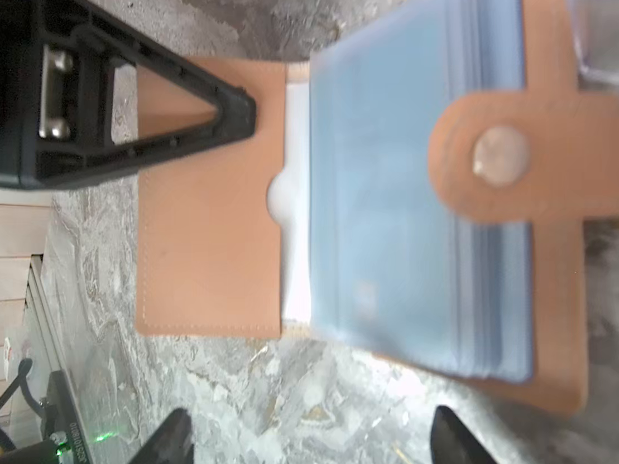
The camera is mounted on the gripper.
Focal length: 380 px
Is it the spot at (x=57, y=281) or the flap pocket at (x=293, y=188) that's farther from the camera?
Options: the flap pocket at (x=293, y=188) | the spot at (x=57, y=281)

the spot at (x=57, y=281)

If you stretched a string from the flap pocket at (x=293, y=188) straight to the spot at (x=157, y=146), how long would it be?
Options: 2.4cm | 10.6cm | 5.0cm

5.0cm

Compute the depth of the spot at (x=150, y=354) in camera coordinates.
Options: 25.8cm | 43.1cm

25.8cm

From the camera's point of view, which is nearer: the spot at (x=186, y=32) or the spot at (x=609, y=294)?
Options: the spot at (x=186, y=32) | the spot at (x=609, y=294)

the spot at (x=609, y=294)

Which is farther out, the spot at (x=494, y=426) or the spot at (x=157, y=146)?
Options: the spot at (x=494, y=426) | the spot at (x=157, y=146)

the spot at (x=157, y=146)

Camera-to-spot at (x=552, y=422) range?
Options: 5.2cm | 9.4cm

9.4cm

